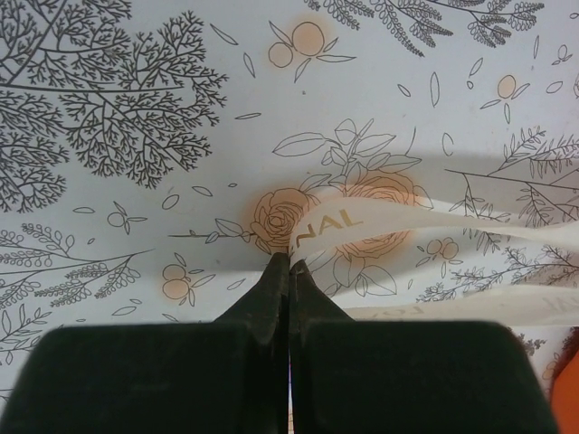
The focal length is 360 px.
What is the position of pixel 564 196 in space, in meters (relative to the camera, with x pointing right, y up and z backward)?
(0.144, 0.011, -0.181)

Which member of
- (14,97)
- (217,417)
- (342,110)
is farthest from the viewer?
(342,110)

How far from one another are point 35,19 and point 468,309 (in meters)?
0.222

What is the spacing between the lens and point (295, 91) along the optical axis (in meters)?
0.127

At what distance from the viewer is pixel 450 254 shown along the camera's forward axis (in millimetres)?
176

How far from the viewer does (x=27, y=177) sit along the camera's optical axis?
11.6 centimetres

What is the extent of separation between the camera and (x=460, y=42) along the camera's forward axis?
0.447 ft

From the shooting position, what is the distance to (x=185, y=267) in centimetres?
14.2

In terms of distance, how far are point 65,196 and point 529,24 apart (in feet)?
0.618

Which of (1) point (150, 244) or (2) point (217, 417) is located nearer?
(2) point (217, 417)

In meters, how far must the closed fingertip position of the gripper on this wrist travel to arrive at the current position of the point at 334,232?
0.023

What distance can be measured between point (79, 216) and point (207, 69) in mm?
68

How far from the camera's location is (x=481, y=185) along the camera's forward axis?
6.49 inches

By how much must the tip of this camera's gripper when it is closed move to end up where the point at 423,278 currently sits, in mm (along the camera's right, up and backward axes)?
(68, -12, -28)

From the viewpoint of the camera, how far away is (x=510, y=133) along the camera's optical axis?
158 millimetres

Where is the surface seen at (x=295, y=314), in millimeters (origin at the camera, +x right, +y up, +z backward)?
(2, -23, -85)

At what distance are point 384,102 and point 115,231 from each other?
4.45 inches

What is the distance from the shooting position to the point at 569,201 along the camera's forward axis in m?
0.183

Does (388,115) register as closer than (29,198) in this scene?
No

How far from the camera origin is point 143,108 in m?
0.117

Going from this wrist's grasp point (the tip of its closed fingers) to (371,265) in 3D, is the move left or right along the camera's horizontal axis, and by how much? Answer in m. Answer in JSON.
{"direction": "right", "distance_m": 0.039}

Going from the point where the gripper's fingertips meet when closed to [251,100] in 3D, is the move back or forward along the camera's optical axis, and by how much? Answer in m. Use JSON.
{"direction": "back", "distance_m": 0.024}

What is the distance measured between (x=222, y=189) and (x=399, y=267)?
0.093m

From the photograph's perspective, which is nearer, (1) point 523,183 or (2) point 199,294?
(2) point 199,294

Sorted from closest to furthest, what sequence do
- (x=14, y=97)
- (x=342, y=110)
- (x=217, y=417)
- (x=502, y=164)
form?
(x=217, y=417) → (x=14, y=97) → (x=342, y=110) → (x=502, y=164)

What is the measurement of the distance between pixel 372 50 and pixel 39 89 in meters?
0.112

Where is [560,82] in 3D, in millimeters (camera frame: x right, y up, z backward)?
(121, 60, -155)
